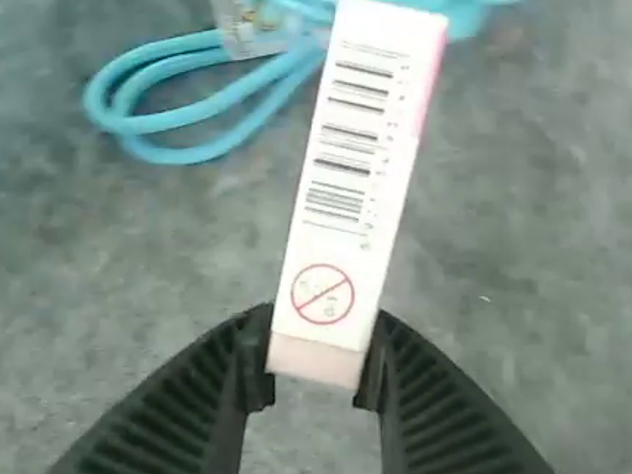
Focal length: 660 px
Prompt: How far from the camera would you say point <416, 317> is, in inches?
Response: 9.4

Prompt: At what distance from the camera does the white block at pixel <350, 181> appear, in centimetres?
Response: 10.8

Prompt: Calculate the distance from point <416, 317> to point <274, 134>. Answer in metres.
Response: 0.083

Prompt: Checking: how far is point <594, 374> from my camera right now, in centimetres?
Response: 24.3

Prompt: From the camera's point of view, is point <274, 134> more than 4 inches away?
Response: Yes.

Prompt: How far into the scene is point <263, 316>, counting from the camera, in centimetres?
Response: 12.4

